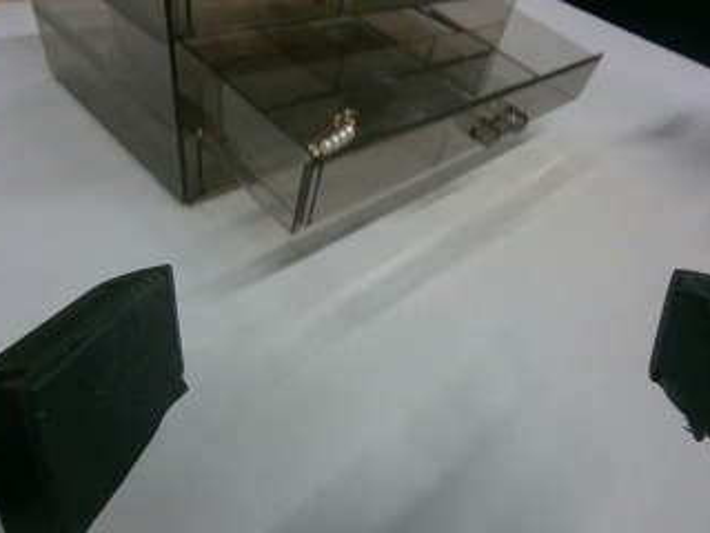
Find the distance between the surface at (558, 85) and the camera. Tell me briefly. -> Close to 25.3 cm.
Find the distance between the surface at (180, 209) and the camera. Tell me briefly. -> Close to 21.4 cm.
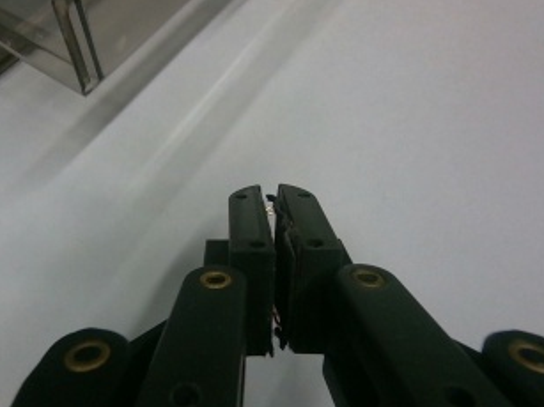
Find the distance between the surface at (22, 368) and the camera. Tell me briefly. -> Close to 10.3 cm.
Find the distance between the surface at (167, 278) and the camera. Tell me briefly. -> Close to 12.0 cm.
